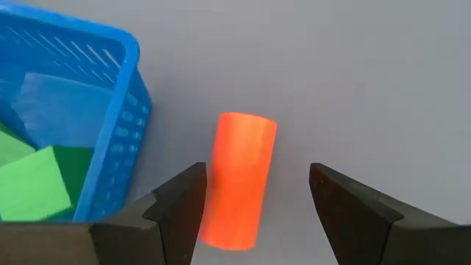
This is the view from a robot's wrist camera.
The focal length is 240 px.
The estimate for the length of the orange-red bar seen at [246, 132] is 6.1 centimeters.
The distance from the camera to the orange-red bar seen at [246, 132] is 10.6 centimeters.
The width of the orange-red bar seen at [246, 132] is 2.5 centimeters.
